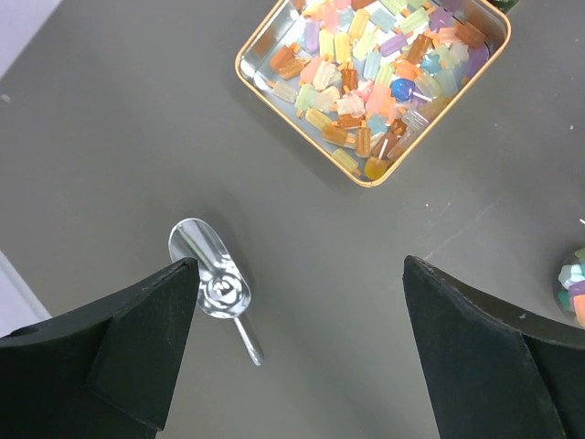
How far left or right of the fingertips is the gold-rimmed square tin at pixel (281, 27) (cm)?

left: 2.1

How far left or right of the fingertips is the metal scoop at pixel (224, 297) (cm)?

left: 8.0

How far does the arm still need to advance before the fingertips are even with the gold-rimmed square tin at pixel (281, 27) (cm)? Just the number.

30.8

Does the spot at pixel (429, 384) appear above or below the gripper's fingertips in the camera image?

below

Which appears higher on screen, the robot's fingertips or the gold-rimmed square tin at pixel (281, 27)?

the gold-rimmed square tin at pixel (281, 27)

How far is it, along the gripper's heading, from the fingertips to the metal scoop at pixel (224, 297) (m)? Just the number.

0.100

